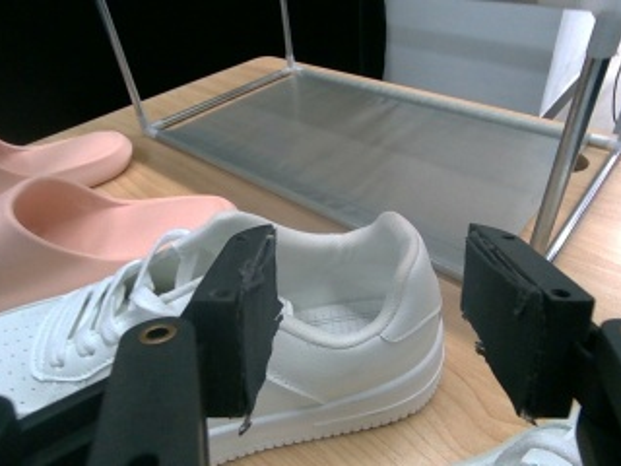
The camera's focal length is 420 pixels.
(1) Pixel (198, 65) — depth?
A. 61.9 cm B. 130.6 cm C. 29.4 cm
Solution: B.
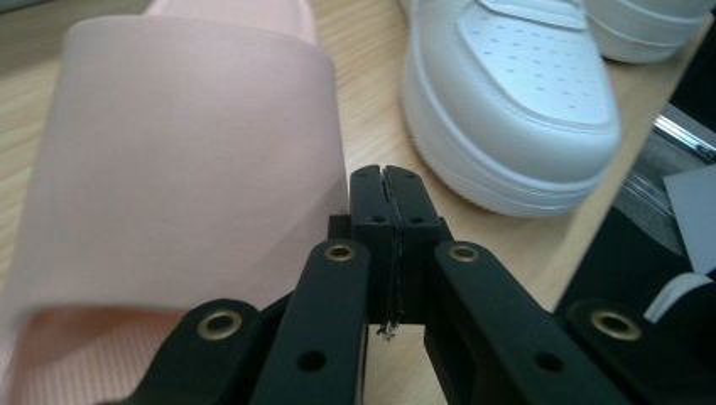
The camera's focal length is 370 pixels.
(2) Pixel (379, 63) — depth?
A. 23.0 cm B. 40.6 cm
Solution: A.
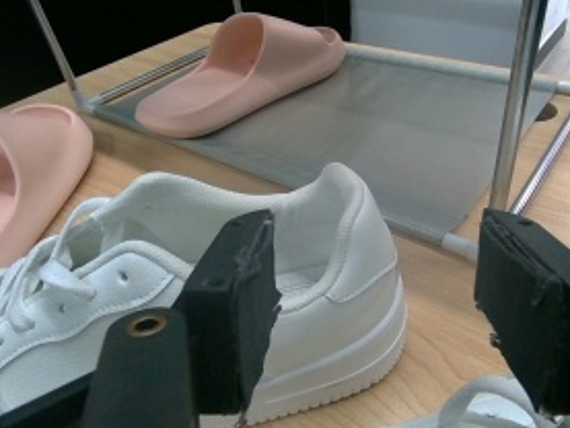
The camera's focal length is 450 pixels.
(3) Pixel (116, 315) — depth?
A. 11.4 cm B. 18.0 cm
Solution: B.
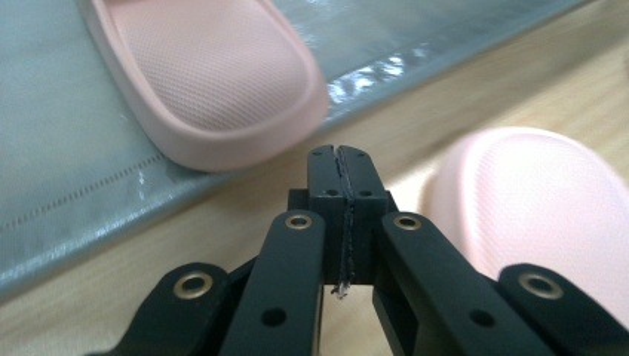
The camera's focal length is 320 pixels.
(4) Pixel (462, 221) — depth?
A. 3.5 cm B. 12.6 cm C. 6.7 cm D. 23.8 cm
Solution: B.
